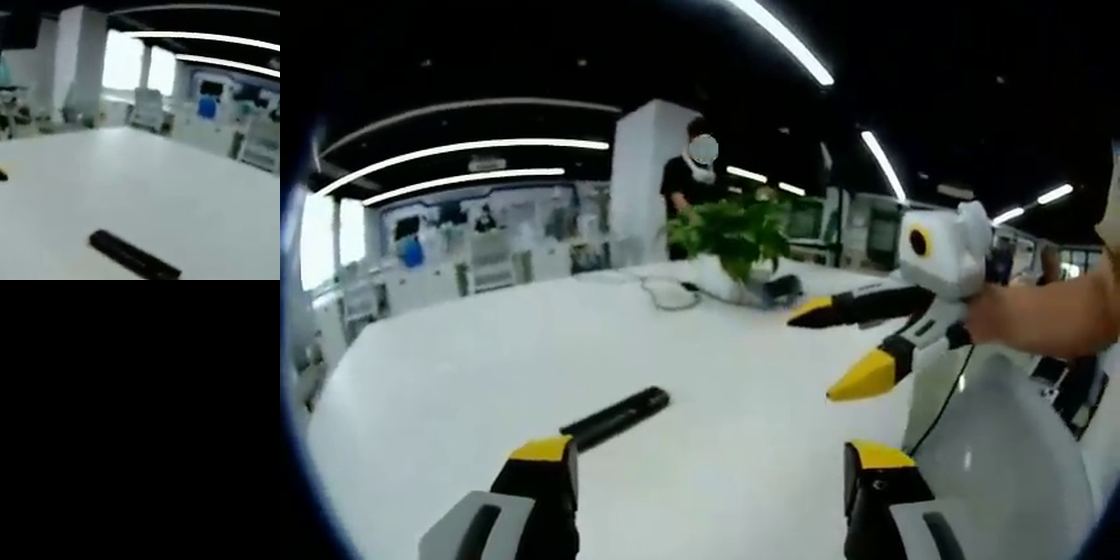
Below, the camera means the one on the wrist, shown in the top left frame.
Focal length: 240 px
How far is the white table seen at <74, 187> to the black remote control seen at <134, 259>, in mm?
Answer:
Somewhere around 274 millimetres.
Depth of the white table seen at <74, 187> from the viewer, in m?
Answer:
0.539 metres, roughly.
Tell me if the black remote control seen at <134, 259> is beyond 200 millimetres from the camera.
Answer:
yes
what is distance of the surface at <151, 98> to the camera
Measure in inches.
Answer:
Roughly 124.1 inches.
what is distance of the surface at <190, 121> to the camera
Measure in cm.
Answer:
Close to 264.9 centimetres.
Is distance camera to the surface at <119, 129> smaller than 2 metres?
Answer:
yes
